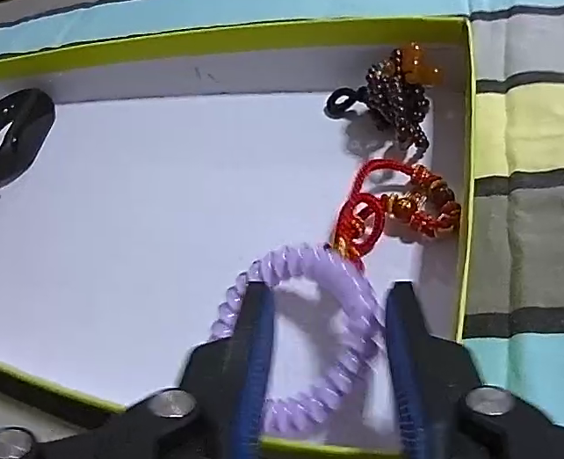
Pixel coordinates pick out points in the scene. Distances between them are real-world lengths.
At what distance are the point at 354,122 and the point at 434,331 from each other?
9.3 cm

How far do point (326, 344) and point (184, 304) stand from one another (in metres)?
0.051

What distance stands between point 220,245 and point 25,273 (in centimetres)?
8.8

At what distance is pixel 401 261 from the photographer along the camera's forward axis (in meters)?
0.166

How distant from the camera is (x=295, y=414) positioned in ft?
0.454

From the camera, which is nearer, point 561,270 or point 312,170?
point 561,270

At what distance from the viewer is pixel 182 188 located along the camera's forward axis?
0.212m

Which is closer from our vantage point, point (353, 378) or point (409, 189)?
point (353, 378)

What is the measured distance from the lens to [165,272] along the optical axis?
18.9 cm

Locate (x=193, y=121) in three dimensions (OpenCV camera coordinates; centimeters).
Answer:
(-3.9, -4.7, 23.4)

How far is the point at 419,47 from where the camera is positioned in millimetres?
183

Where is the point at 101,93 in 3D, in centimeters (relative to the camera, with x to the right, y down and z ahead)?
(-9.4, -6.8, 26.2)

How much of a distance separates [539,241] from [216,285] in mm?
105

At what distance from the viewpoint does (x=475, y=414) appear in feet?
0.244

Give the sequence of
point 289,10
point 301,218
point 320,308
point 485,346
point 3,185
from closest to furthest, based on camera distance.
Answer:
point 485,346, point 320,308, point 301,218, point 3,185, point 289,10

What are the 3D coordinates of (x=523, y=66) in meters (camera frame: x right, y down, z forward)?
(0.098, -0.065, 0.197)

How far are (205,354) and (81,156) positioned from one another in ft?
0.583

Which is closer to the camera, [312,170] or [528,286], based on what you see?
[528,286]

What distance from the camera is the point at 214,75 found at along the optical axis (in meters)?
0.234

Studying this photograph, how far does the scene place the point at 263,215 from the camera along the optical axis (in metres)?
0.192

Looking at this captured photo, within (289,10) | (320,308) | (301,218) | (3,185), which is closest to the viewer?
(320,308)

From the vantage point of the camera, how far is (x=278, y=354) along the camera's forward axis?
0.522 feet

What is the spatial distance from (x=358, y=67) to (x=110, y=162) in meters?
0.117
